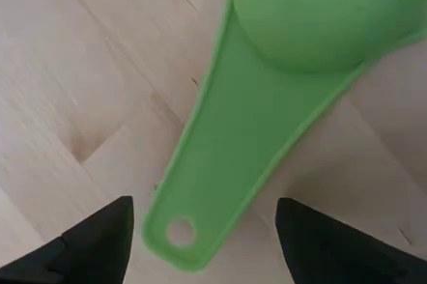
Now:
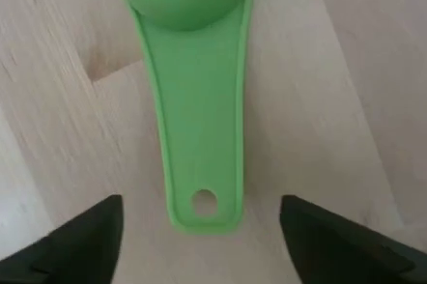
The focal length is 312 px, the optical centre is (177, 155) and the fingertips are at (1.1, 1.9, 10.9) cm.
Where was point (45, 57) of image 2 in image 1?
[35, 152]
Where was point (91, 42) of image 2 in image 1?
[69, 128]
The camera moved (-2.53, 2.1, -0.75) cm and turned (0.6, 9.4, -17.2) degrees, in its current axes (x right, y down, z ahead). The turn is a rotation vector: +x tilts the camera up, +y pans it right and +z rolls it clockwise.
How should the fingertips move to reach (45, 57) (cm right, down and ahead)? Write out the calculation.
In image 1: (35, 152)
Lens distortion: small
Without the rotation = (35, 152) rotated by (-0.6, -9.4, 17.2) degrees = (-24, 101)
Shift in x = -24 - 45 = -69 px
Pixels from centre = -24 - 177 = -201 px
Depth = (focal length * move right - pixels from centre * move ahead) / shift = (312 * (-2.53) - (-201) * (-0.75)) / (-69) = (-789.36 - 150.75) / (-69) = -940.11 / (-69) = 13.6 cm
Right of the camera = (x - centre x) * depth / focal length = (45 - 177) * 13.6 / 312 = -5.8 cm
Down from the camera = (y - centre y) * depth / focal length = (57 - 155) * 13.6 / 312 = -4.3 cm
From the fingertips = (right, down, depth) - fingertips = (-5.8, -4.3, 13.6) - (1.1, 1.9, 10.9) = (-6.9, -6.2, 2.7) cm
Between the fingers? no
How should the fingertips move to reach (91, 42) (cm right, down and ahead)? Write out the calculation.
In image 1: (69, 128)
Lens distortion: small
Without the rotation = (69, 128) rotated by (-0.6, -9.4, 17.2) degrees = (22, 89)
Shift in x = 22 - 91 = -69 px
Pixels from centre = 22 - 177 = -155 px
Depth = (focal length * move right - pixels from centre * move ahead) / shift = (312 * (-2.53) - (-155) * (-0.75)) / (-69) = (-789.36 - 116.25) / (-69) = -905.61 / (-69) = 13.1 cm
Right of the camera = (x - centre x) * depth / focal length = (91 - 177) * 13.1 / 312 = -3.6 cm
Down from the camera = (y - centre y) * depth / focal length = (42 - 155) * 13.1 / 312 = -4.7 cm
From the fingertips = (right, down, depth) - fingertips = (-3.6, -4.7, 13.1) - (1.1, 1.9, 10.9) = (-4.7, -6.6, 2.2) cm
Between the fingers? no
